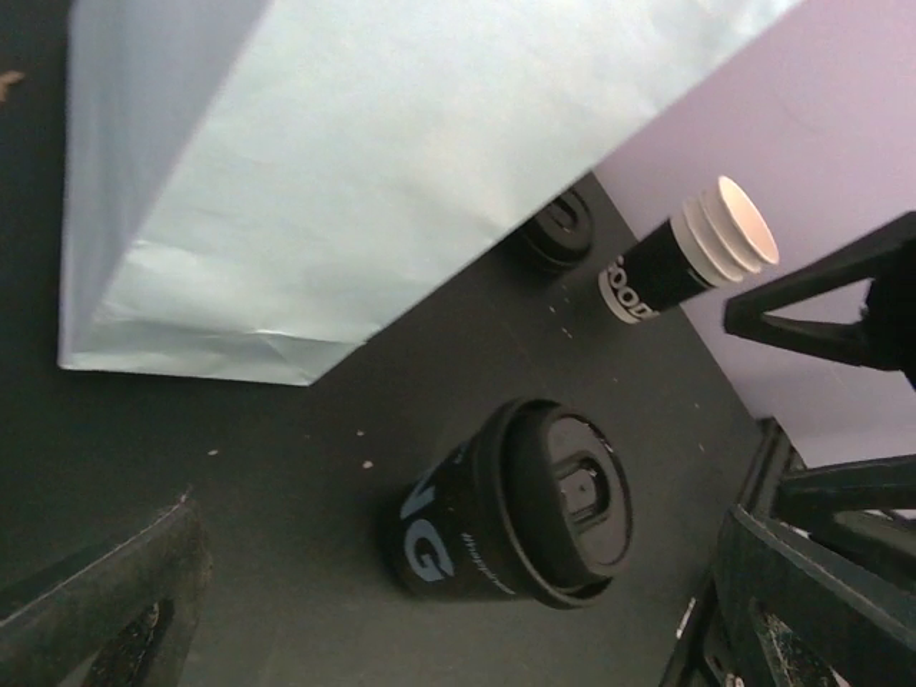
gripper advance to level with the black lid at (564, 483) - 10.6 centimetres
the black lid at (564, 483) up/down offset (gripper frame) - 7.3 centimetres down
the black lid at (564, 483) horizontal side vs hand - right
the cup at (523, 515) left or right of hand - right
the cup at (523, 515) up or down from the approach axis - down
